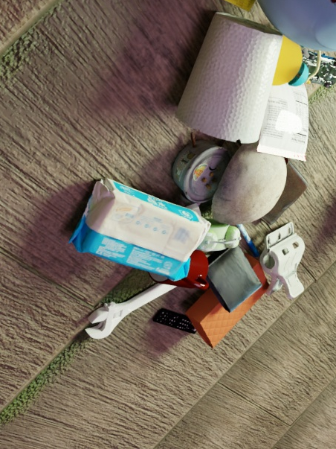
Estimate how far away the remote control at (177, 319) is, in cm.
135.8
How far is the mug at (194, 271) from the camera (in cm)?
119.9
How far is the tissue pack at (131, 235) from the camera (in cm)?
107.5
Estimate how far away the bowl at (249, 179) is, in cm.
117.7
